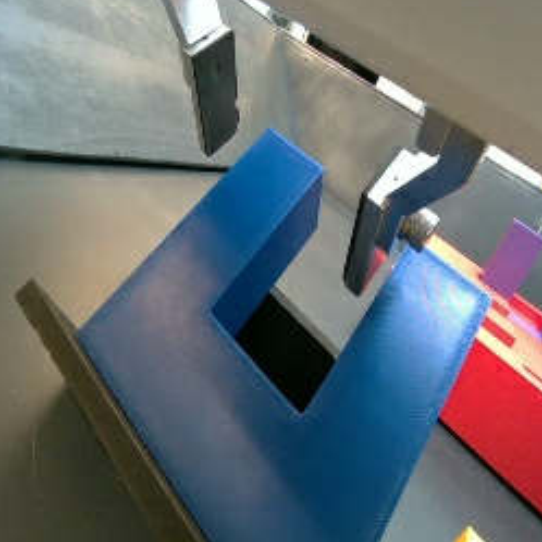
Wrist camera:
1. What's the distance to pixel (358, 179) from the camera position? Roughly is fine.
roughly 55cm
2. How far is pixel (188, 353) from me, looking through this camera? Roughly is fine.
roughly 11cm
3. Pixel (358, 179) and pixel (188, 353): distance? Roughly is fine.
roughly 49cm
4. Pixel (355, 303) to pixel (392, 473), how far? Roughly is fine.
roughly 23cm
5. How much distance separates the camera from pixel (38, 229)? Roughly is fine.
roughly 19cm
